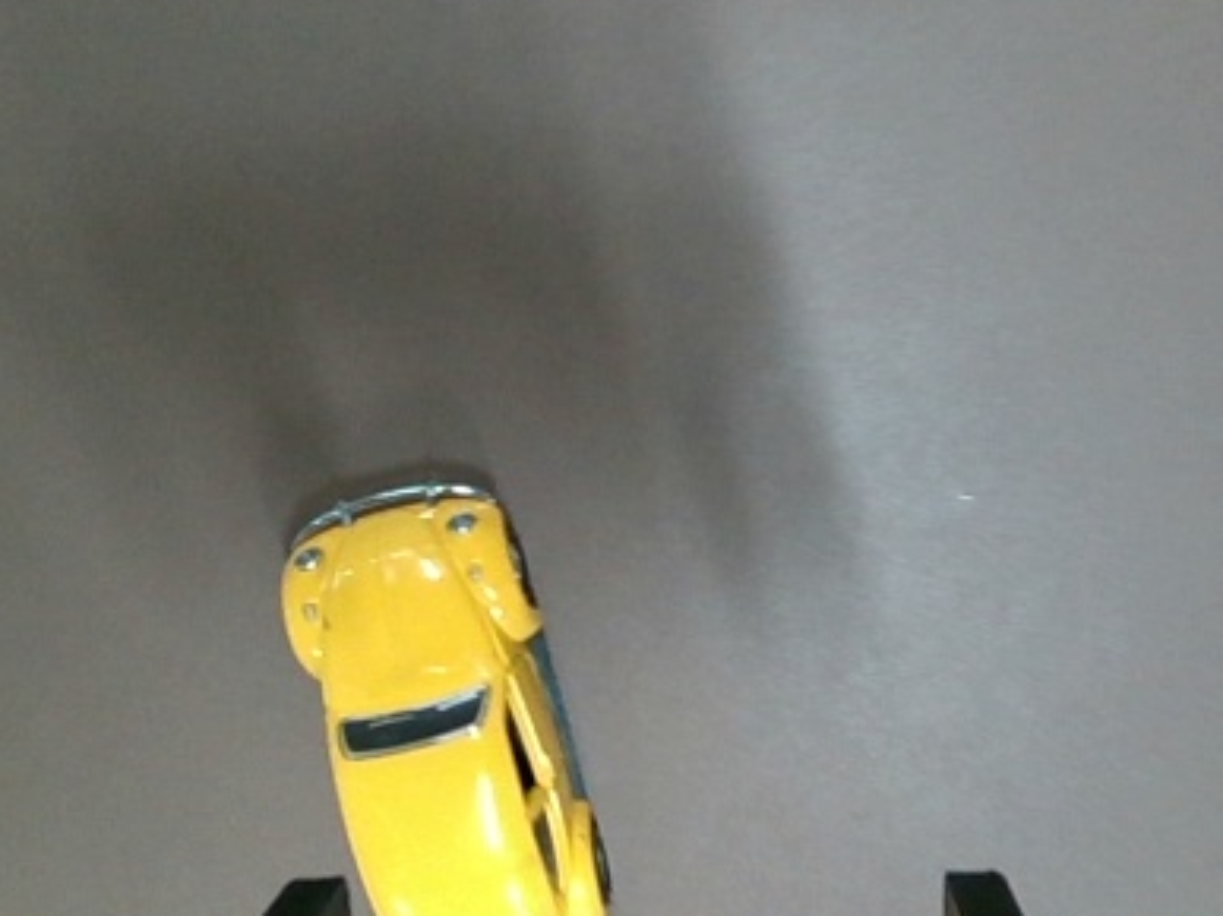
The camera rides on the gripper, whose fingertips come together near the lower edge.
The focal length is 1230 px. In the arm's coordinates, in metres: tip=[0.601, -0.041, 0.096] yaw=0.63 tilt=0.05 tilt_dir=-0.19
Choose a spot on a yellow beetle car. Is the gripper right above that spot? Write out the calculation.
Yellow beetle car: at (412, 614)
Going straight down, the gripper lands at: (658, 672)
Offset right in the picture ≈ -0.045 m
Offset up in the picture ≈ 0.021 m
Picture right, in the arm's axes = (cos(yaw), sin(yaw)) = (cos(0.63), sin(0.63)) = (0.808, 0.589)
Picture up, in the arm's axes = (-sin(yaw), cos(yaw)) = (-0.589, 0.808)
Move = offset right × picture right + offset up × picture up = -0.045 × (0.808, 0.589) + 0.021 × (-0.589, 0.808) = (-0.049, -0.010) m
Goal = tip + move = (0.601, -0.041) + (-0.049, -0.010) = (0.552, -0.051) m
Length of the move = √((-0.049)² + (-0.010)²) = 0.050 m
Lined up (within 0.02 m)? 0.050 ≥ 0.02, so no
